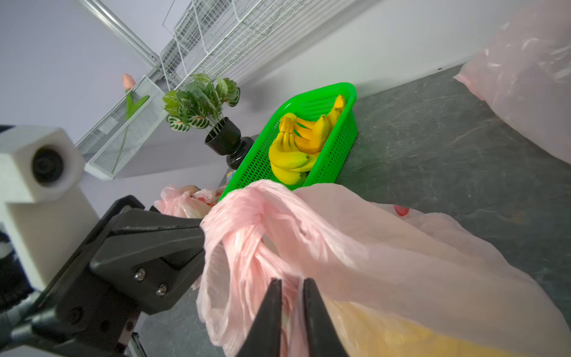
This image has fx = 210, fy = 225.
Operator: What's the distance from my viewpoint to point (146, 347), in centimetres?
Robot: Roughly 54.8 centimetres.
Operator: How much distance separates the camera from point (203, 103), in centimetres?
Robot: Roughly 53.6 centimetres.
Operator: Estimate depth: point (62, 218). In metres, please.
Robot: Roughly 0.128 metres.
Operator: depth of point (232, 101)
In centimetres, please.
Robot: Roughly 54.3 centimetres.
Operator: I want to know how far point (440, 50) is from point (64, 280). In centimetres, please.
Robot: Roughly 59.3 centimetres.
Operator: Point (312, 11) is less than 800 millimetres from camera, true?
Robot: Yes.
